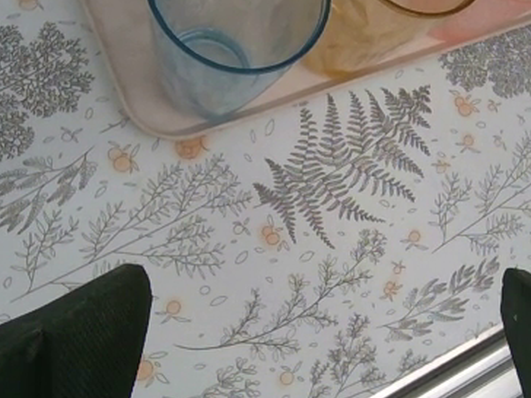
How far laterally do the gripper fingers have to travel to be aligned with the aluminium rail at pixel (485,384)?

right 4.8 inches

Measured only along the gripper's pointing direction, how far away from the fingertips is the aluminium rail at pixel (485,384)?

3.7 inches

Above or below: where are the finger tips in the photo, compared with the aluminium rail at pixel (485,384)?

above

